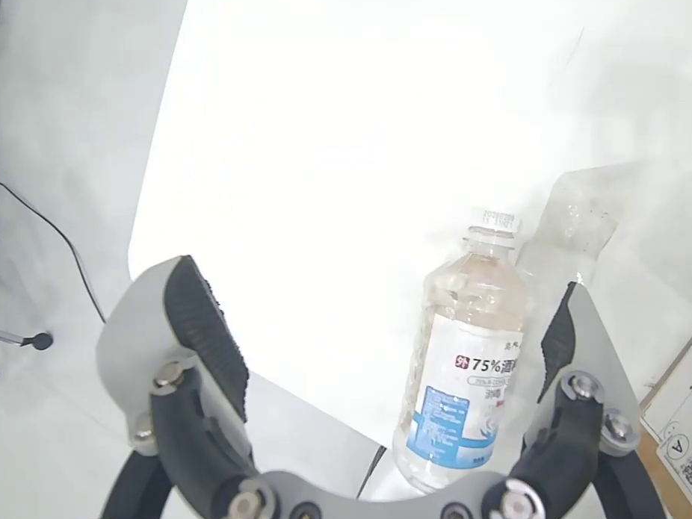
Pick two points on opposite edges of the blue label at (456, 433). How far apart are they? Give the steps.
Real span ≈ 5.0 cm
Edges: (414, 419), (492, 445)
Span in pixels = √((492 - 414)² + (445 - 419)²) = 82 px
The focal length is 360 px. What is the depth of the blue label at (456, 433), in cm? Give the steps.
Depth = focal length × real span / span in pixels = 360 × 5.0 / 82 = 22.0 cm
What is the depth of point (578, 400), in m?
0.08
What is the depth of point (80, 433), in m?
1.31
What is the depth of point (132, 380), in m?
0.08
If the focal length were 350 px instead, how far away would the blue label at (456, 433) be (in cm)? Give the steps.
Depth = focal length × real span / span in pixels = 350 × 5.0 / 82 = 21.3 cm
